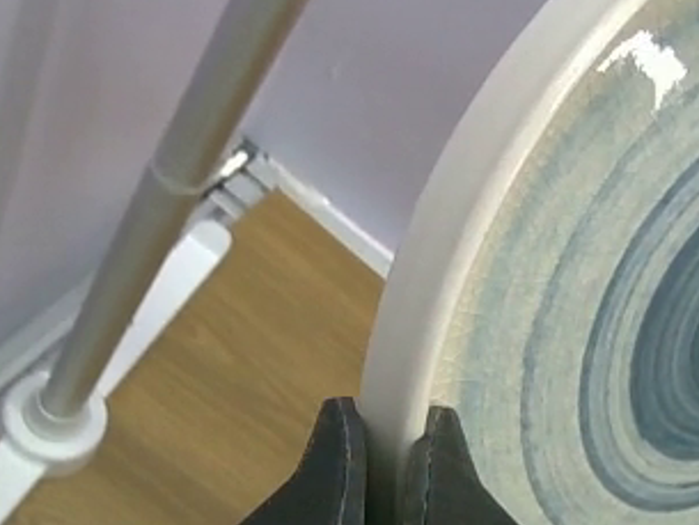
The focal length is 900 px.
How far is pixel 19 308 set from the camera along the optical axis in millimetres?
560

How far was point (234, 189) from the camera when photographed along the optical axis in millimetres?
728

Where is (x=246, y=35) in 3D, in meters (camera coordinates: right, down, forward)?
(-0.032, -0.072, 0.295)

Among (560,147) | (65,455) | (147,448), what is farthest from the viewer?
(147,448)

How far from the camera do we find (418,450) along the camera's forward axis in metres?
0.119

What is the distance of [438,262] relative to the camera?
0.386 ft

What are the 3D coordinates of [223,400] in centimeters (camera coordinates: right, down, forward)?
(-8.3, 9.2, 60.6)

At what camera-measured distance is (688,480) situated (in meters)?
0.189

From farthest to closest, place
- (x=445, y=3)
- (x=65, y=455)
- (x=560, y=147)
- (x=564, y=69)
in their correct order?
(x=445, y=3)
(x=65, y=455)
(x=560, y=147)
(x=564, y=69)

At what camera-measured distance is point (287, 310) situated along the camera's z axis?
0.671 meters

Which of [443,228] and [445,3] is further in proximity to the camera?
[445,3]

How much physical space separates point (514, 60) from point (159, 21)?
351 millimetres

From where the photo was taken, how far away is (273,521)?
9.5 cm

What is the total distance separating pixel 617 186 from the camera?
147 mm

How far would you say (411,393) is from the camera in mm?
120

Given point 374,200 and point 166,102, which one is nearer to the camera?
point 166,102

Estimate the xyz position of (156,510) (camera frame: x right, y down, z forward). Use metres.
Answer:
(-0.115, 0.149, 0.544)

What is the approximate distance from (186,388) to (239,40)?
0.345 metres

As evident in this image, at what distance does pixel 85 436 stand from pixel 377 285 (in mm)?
278

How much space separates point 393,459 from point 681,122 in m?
0.076

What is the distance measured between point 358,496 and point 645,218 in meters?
0.080

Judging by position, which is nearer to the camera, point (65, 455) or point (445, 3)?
point (65, 455)

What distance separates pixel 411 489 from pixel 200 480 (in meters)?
0.484
